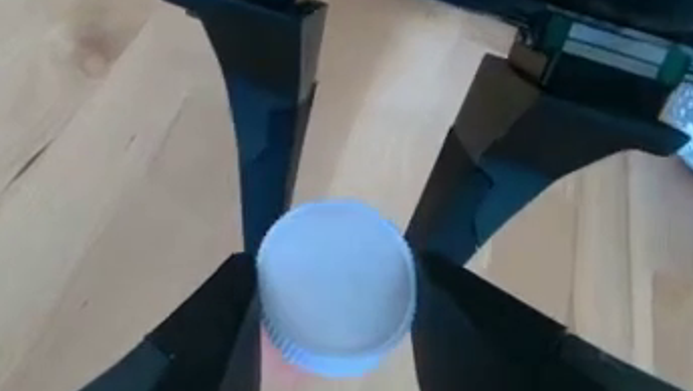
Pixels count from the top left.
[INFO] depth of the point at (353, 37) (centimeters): 43.7
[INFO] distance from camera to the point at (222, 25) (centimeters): 12.5
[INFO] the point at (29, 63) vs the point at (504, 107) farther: point at (29, 63)
